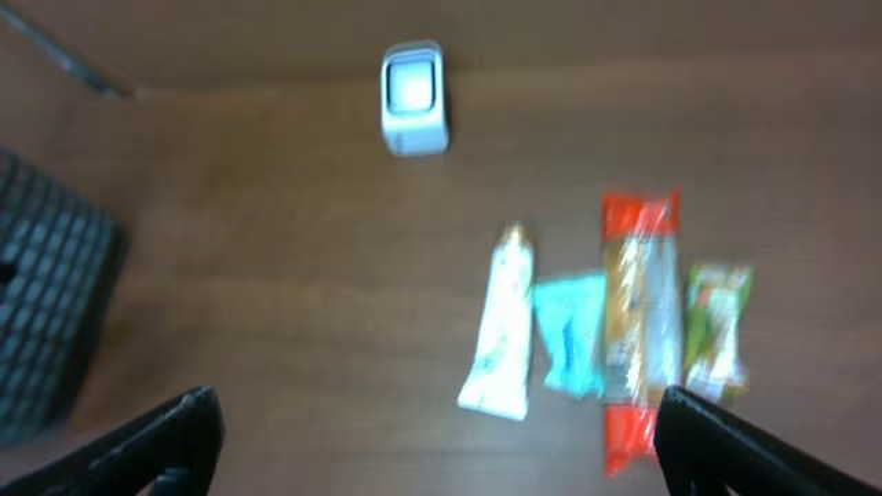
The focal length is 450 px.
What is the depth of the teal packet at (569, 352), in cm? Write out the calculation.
True size ≈ 12.9 cm
Opposite edges: (569, 279), (569, 394)
Size in the image = 394 - 279 = 115 px
Distance from the camera = focal length · true size / size in the image = 450 · 12.9 / 115 = 50.5 cm
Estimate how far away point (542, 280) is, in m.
0.549
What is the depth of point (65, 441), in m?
0.630
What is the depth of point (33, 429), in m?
0.596
